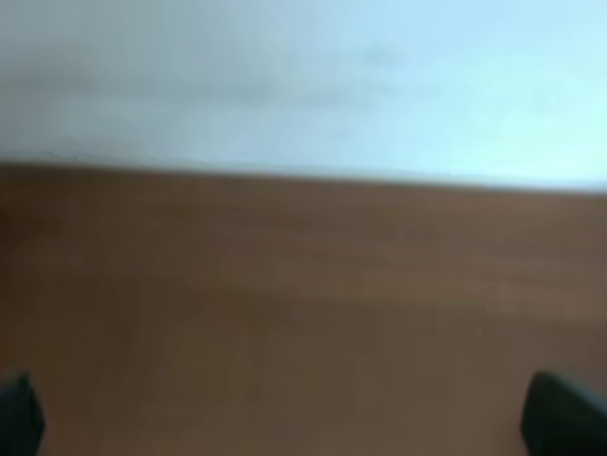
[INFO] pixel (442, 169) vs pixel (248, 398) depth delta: 0.100 meters.
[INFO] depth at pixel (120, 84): 0.515 meters.
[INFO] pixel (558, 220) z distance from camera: 0.543 meters.
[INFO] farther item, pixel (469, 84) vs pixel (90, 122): Pixel (90, 122).
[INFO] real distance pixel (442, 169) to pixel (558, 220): 0.130 meters.
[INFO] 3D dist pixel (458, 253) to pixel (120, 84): 0.387 meters.
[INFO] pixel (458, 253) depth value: 0.531 meters.
